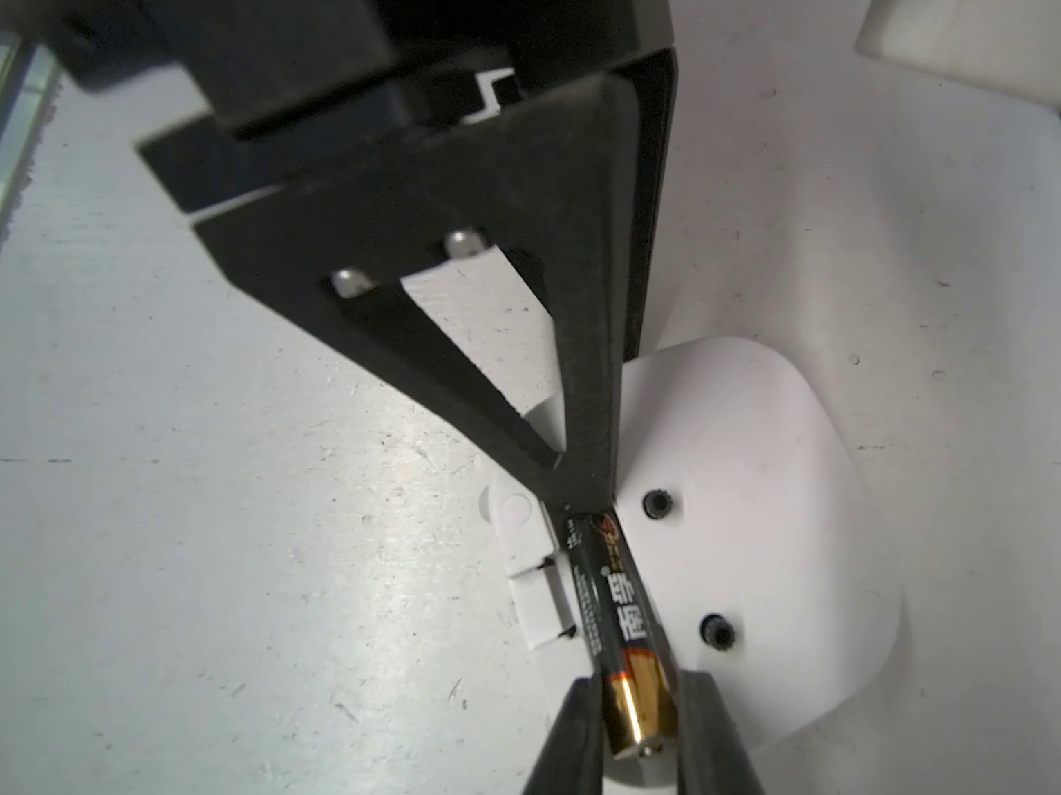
Not the length, the width: how wide is the battery at (612,607)?
around 1.4cm
Say the depth of the battery at (612,607).
around 10.3cm
